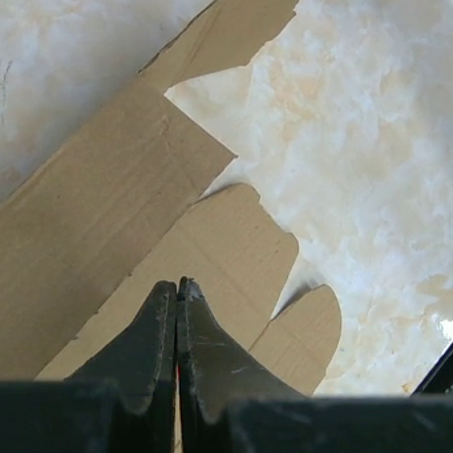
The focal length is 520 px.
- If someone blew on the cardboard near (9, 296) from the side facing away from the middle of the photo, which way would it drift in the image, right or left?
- Right
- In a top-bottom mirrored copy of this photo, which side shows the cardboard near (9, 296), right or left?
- Left
